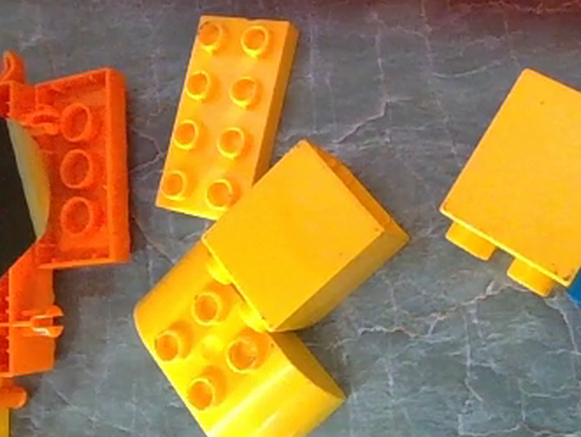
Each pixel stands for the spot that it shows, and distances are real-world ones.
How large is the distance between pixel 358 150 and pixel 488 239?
0.06 meters

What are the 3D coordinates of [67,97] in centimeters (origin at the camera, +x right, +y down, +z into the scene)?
(-7.6, -4.1, 22.7)

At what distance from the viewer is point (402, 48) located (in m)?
0.20

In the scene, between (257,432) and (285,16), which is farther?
(285,16)

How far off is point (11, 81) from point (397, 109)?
0.427 ft

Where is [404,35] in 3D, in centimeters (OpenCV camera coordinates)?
(3.4, -5.4, 20.1)

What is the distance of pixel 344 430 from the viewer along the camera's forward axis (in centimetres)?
19.6

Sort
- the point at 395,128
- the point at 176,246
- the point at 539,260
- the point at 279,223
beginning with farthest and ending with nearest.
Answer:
the point at 176,246 > the point at 395,128 > the point at 279,223 > the point at 539,260

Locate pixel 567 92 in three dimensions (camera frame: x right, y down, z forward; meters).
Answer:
(0.061, -0.028, 0.154)

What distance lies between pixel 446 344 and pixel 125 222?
4.13 inches

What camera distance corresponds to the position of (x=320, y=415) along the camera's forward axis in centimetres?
19.4

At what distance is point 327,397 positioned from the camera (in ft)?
0.62

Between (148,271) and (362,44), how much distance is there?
0.10 metres

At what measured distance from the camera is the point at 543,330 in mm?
180

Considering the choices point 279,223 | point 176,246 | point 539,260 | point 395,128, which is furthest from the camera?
point 176,246

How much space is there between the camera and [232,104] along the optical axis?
208 millimetres

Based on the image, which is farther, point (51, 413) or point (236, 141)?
point (51, 413)

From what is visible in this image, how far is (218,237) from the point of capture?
0.592ft

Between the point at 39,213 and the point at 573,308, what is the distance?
0.14 meters

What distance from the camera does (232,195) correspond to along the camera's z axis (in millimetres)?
201

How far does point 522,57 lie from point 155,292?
0.12 meters

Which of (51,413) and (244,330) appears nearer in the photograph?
(244,330)

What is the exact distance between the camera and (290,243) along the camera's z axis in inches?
6.83
